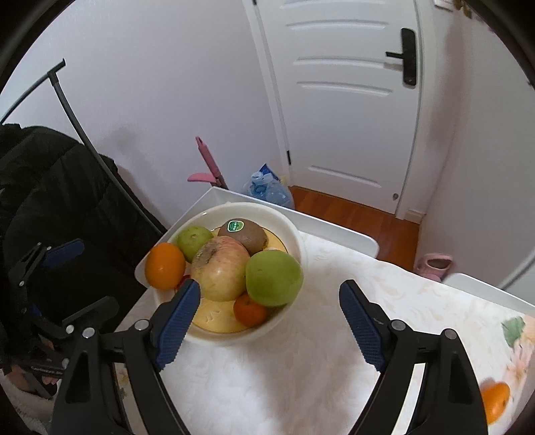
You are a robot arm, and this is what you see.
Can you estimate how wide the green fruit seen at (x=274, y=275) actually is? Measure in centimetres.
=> Probably around 5.2 centimeters.
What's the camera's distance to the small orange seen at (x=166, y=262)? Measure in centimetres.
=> The depth is 20.9 centimeters.
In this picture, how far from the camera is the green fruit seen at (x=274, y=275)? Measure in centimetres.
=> Roughly 17.3 centimeters.
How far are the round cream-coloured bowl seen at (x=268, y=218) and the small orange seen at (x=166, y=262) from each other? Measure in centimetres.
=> Straight line: 14.4 centimeters.
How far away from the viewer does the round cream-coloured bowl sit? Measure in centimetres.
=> Maybe 27.8 centimeters.
